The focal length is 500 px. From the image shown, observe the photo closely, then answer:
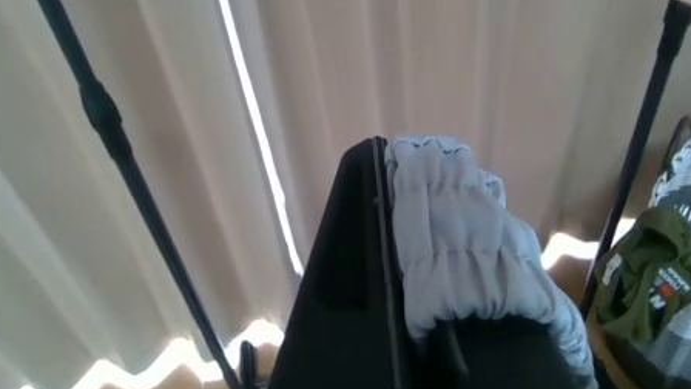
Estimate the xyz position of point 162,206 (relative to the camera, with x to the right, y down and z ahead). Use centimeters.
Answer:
(-33.5, 2.1, 94.0)

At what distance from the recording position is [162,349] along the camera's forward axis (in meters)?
1.257

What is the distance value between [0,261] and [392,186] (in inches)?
41.77

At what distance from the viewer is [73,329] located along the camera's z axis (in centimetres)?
113.9

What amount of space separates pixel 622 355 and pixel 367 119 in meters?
0.711

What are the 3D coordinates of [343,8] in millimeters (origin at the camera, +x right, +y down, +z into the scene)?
(-3, -281, 757)

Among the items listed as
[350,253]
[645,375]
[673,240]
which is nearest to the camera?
[350,253]

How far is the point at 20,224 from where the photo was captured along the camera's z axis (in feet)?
2.891

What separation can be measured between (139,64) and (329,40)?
29.3 centimetres

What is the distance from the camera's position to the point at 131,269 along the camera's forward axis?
1.060 metres

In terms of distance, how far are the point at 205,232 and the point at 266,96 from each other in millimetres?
370

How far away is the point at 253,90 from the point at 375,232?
73.2 cm

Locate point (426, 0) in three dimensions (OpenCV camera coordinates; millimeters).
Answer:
(127, -302, 778)

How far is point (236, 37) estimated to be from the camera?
73.2 cm

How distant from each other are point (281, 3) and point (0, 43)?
39.1 cm

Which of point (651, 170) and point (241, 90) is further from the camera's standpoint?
point (651, 170)

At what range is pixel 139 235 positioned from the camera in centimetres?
100.3

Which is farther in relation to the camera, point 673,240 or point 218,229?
point 218,229

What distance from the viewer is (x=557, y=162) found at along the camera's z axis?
3.572ft

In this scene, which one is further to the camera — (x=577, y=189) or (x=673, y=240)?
(x=577, y=189)

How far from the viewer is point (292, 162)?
92.1cm

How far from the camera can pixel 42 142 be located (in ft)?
2.640

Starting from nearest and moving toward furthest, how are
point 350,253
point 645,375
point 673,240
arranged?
point 350,253 → point 673,240 → point 645,375
